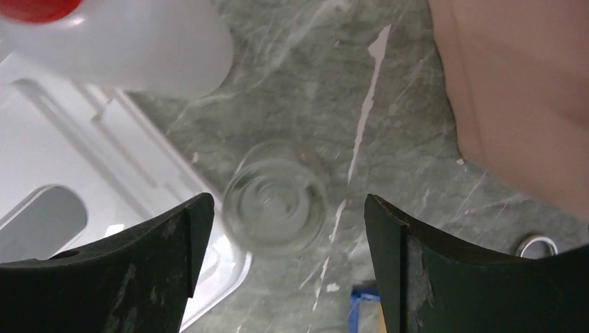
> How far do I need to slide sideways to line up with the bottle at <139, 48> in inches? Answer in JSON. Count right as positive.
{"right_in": -1.8}
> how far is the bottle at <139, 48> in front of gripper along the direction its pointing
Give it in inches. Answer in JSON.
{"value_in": 0.3}
